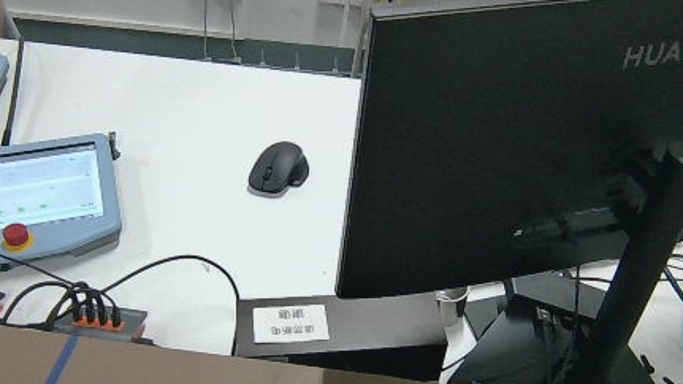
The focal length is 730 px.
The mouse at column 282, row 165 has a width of 8.9 cm.
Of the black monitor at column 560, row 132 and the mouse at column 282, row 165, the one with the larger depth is the mouse.
